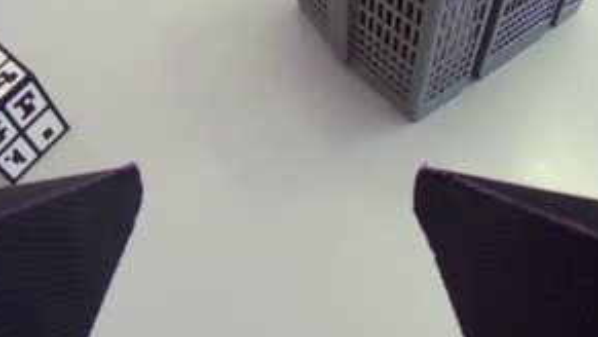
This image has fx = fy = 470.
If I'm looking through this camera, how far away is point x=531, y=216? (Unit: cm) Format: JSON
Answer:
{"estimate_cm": 6.7}
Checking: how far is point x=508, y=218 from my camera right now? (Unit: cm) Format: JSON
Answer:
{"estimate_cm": 7.4}
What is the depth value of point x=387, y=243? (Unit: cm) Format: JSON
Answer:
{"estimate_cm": 25.5}
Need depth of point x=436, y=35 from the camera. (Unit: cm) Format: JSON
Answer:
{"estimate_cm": 22.3}
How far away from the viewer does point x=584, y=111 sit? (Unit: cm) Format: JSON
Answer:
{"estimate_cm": 28.7}
